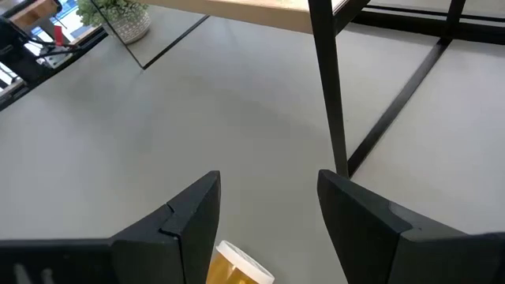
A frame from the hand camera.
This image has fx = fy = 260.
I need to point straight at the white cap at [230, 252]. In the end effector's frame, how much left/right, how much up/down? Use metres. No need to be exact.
Move the gripper 0.02 metres left and 0.08 metres down.
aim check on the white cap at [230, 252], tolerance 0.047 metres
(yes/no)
no
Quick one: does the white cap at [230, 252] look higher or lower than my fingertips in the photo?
In the photo, the white cap at [230, 252] appears lower than the fingertips.
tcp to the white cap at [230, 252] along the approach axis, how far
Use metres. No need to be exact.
Looks like 0.04 metres.
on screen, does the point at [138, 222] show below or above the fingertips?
In the camera image, the point at [138, 222] is below the fingertips.
